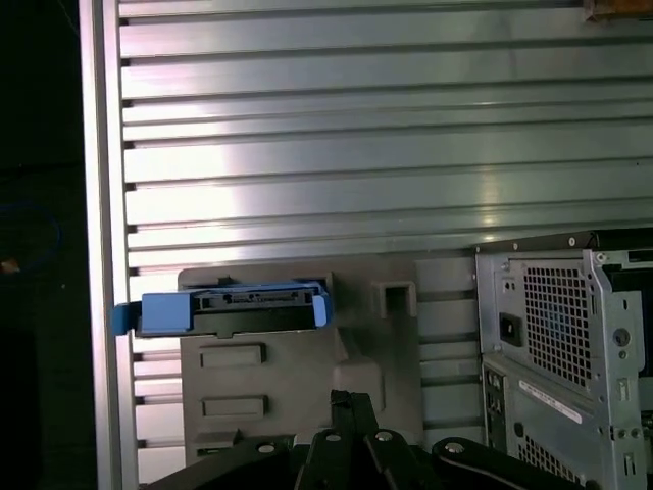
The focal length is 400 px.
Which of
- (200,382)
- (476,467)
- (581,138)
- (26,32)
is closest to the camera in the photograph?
(476,467)

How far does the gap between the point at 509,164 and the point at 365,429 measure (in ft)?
1.110

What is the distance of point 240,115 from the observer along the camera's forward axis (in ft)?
1.250

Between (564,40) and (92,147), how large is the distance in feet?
1.535

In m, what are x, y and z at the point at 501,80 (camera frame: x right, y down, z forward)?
(0.170, -0.165, 0.389)

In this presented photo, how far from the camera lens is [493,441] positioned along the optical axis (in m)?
0.349

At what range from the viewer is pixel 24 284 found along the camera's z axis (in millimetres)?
1155

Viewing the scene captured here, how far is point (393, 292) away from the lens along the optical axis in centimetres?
35.0

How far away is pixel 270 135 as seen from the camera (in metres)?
0.381

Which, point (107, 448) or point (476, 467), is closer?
point (476, 467)

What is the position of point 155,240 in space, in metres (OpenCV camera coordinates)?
(-0.160, -0.009, 0.376)

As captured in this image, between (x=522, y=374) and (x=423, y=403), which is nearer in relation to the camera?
(x=522, y=374)

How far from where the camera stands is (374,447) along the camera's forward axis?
107 millimetres

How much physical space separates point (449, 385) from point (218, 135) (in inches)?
12.58

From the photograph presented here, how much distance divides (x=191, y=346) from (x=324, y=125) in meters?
0.240

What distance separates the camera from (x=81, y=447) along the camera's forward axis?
113.7 cm

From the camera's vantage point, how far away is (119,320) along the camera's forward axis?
0.690 feet

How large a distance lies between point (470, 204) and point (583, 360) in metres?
0.180

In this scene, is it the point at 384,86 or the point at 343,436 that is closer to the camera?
the point at 343,436

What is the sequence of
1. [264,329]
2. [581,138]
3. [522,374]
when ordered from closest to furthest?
[264,329], [522,374], [581,138]

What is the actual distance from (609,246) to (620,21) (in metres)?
0.317

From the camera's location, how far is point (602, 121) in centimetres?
39.1

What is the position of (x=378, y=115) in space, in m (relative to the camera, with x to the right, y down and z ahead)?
(0.049, -0.128, 0.384)
